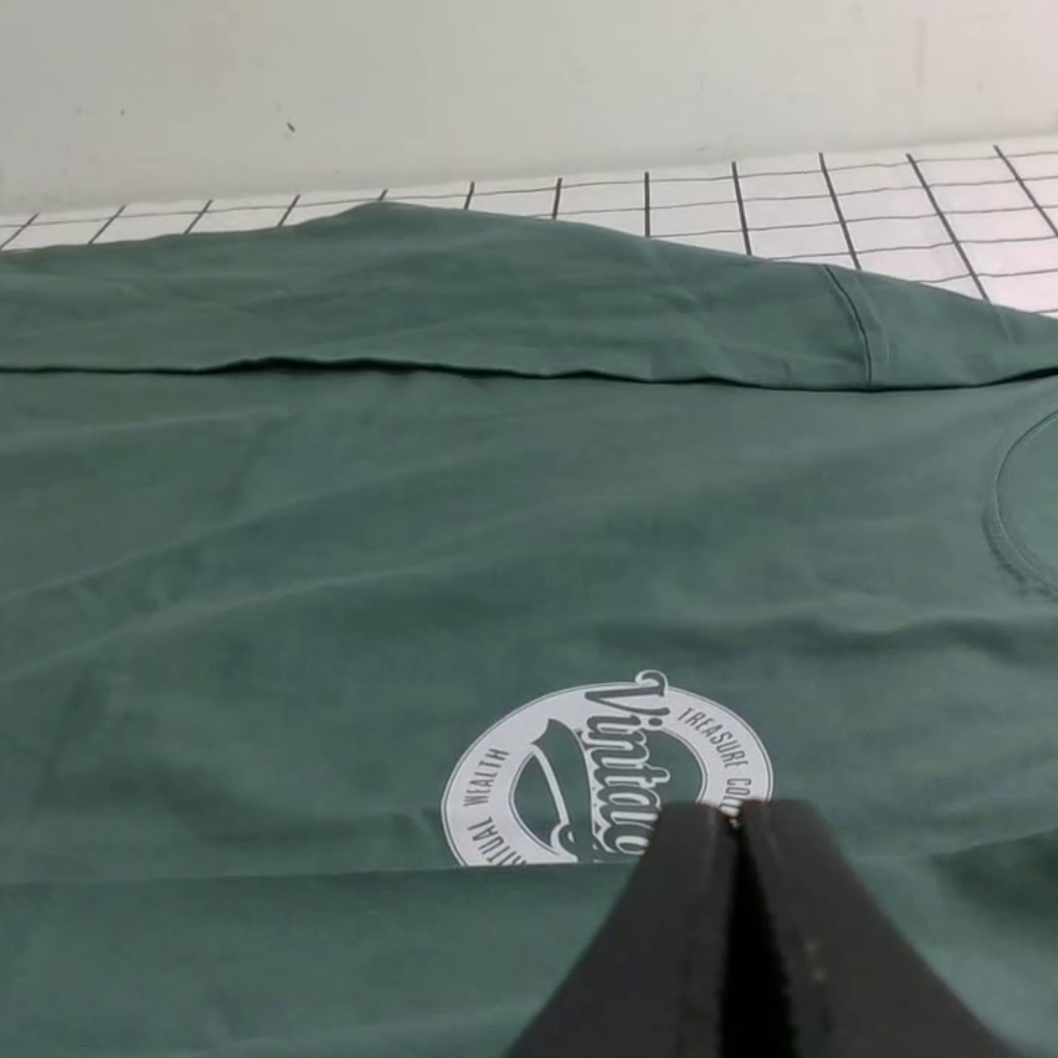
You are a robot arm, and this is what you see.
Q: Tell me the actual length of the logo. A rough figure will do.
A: 8 cm
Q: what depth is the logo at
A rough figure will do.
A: 33 cm
